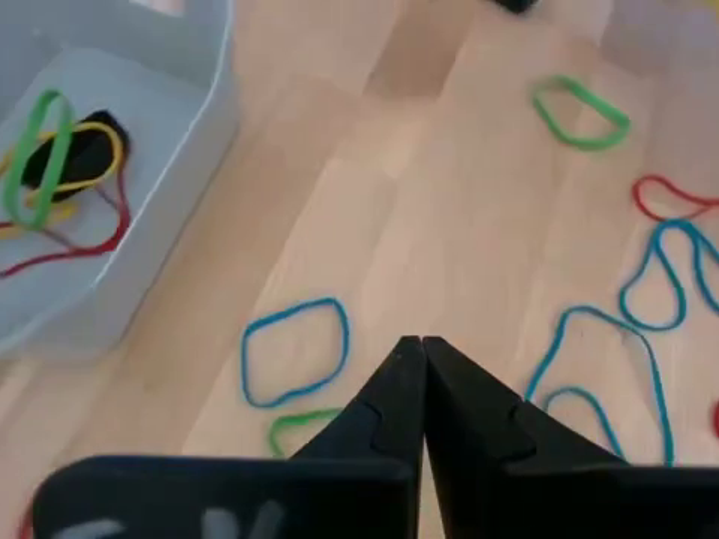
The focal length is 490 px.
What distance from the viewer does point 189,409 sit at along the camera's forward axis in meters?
0.238

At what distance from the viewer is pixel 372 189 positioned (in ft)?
0.952

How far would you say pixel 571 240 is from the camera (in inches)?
11.45

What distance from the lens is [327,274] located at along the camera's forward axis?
0.269 metres

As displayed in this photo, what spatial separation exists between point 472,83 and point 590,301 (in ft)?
0.531

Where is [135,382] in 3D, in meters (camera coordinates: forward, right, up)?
(0.240, -0.111, -0.056)

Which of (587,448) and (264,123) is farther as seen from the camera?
(264,123)

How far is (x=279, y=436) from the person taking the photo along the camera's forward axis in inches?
9.34

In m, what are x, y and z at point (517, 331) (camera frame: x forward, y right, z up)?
(0.267, 0.087, -0.034)

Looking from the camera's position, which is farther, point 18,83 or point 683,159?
point 683,159

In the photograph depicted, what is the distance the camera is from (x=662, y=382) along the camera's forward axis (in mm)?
264

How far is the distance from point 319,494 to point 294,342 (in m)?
0.223

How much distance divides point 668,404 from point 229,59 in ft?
0.962

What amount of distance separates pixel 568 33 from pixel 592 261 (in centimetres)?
17.8

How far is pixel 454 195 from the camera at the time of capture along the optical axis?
0.964 ft

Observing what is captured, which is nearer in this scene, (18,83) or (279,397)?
(279,397)

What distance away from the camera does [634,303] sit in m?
0.280

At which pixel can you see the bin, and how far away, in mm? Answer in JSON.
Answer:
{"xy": [177, 210], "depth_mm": 250}
